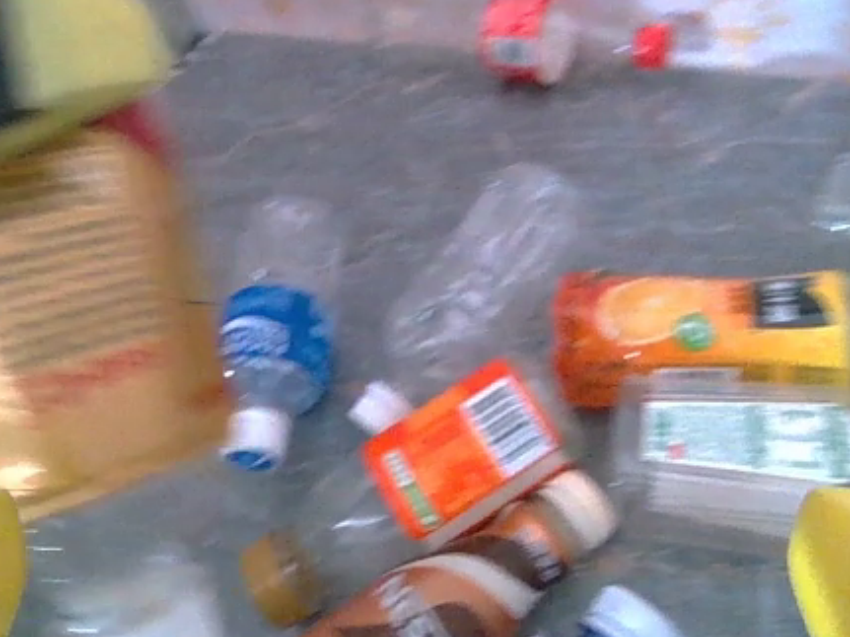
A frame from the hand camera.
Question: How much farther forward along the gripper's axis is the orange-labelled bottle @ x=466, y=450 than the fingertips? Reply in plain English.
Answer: The axial distance from the jaws to the orange-labelled bottle @ x=466, y=450 is 18.3 cm.

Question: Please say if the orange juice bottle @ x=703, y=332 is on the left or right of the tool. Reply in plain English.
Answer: To line up with the orange juice bottle @ x=703, y=332, the gripper must shift right.

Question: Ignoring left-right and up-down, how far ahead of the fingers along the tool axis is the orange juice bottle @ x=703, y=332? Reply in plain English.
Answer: The forward offset of the orange juice bottle @ x=703, y=332 from the gripper's fingertips along the gripper's axis is 21.1 cm.

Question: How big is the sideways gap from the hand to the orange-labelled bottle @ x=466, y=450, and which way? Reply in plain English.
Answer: Lining my fingers up with the orange-labelled bottle @ x=466, y=450 takes a sideways move of 2.6 cm right.

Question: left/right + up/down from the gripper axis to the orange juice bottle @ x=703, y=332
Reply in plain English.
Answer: To line the gripper up with the orange juice bottle @ x=703, y=332 in its own frame, it should move 12.8 cm right and 11.0 cm down.

